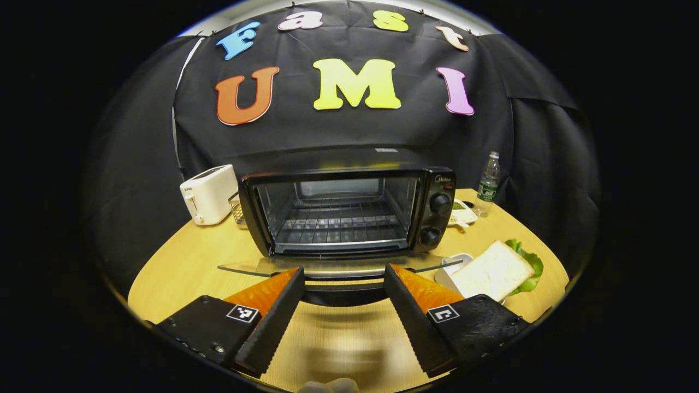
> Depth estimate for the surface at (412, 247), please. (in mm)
I'd estimate 276 millimetres.
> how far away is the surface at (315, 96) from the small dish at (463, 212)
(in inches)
Roughly 25.3 inches in a straight line.
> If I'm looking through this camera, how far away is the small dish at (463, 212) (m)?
Around 0.400 metres.
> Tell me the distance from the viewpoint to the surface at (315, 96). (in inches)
Roughly 20.2 inches.
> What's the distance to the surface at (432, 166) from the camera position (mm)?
About 224 millimetres.
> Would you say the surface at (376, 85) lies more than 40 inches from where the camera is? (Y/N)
N
